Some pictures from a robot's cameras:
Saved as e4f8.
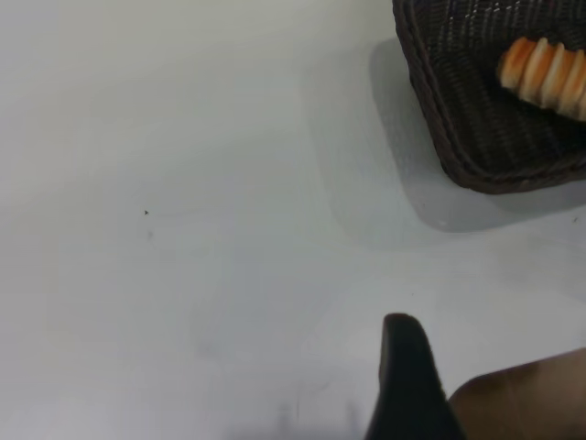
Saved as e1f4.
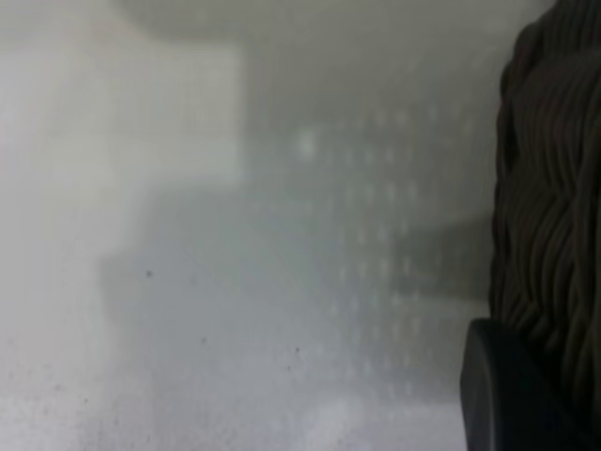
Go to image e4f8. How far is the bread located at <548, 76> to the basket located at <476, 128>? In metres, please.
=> About 0.072 m.
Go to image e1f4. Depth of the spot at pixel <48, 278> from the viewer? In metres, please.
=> The depth is 0.166 m.
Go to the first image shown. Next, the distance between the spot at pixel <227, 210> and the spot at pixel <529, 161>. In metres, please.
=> About 0.269 m apart.
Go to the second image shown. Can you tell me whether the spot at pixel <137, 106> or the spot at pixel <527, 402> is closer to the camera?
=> The spot at pixel <527, 402>, I think.
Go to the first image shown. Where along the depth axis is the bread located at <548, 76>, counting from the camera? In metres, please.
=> The depth is 0.455 m.
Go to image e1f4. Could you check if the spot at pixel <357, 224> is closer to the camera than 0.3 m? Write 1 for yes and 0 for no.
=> 1
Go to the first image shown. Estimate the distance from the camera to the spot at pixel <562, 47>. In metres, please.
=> It's about 0.463 m away.
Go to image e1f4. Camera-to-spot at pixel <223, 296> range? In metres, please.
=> It's 0.174 m away.
